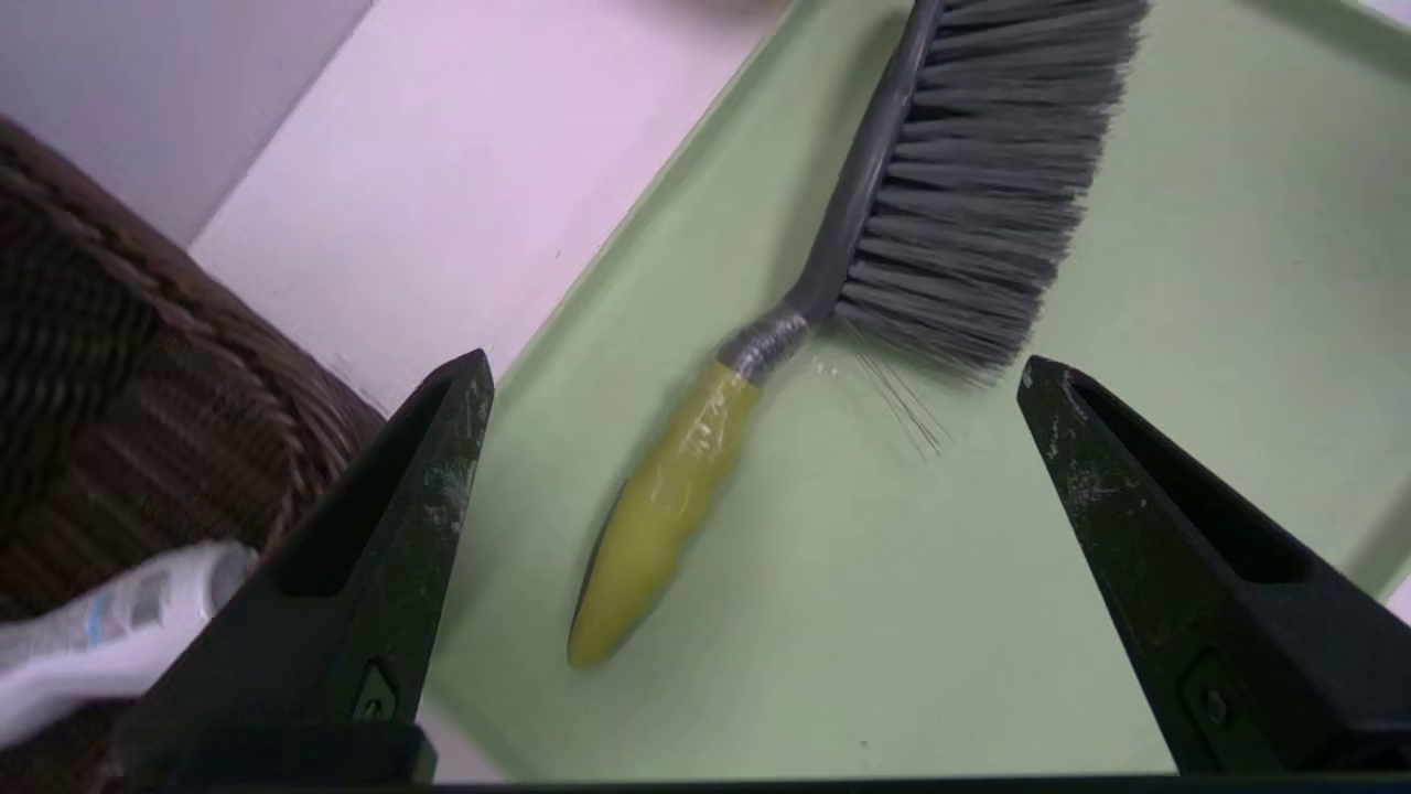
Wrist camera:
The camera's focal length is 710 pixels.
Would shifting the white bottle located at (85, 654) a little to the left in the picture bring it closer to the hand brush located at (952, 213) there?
no
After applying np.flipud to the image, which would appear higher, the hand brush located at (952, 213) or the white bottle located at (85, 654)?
the white bottle
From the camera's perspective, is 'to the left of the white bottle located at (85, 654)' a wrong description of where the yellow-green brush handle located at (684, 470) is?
yes
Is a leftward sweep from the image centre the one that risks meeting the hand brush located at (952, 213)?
no
